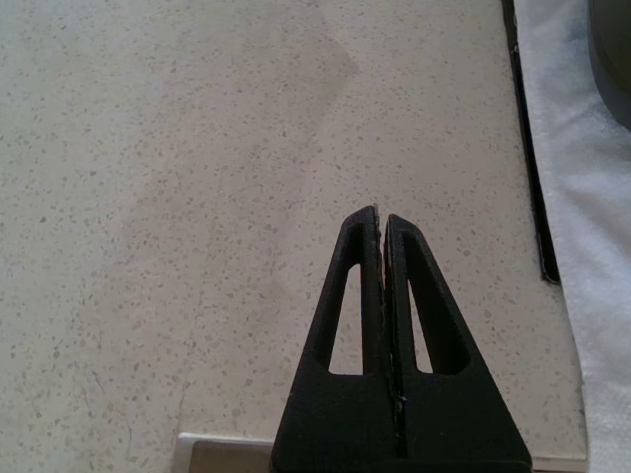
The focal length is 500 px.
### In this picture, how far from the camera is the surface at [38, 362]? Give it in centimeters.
The camera is 29 cm from the surface at [38, 362].

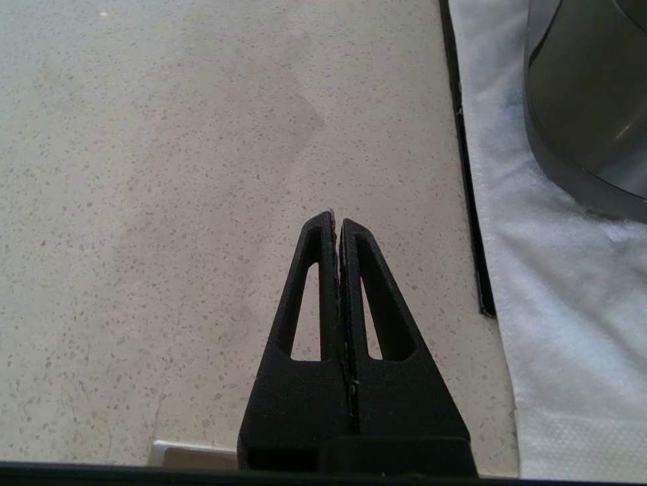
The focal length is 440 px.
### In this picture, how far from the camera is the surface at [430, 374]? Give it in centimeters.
The camera is 8 cm from the surface at [430, 374].

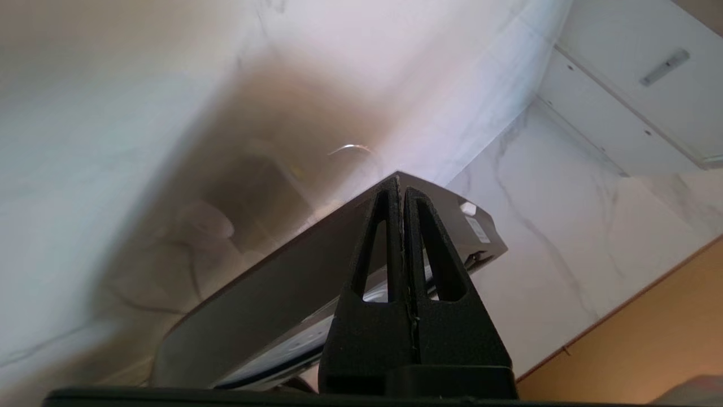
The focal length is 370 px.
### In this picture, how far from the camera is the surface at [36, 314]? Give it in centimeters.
The camera is 25 cm from the surface at [36, 314].

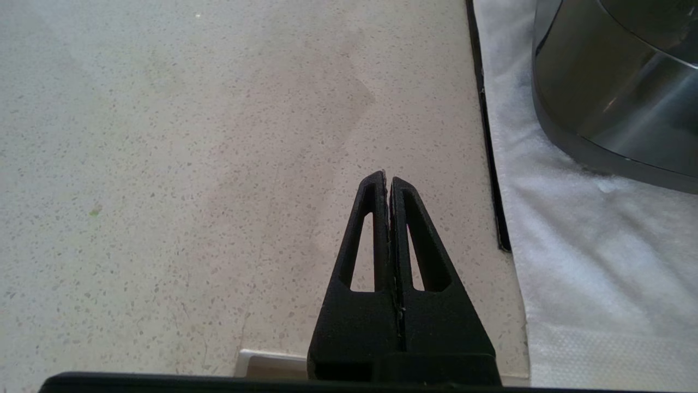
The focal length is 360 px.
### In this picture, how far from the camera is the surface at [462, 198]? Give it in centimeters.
The camera is 34 cm from the surface at [462, 198].

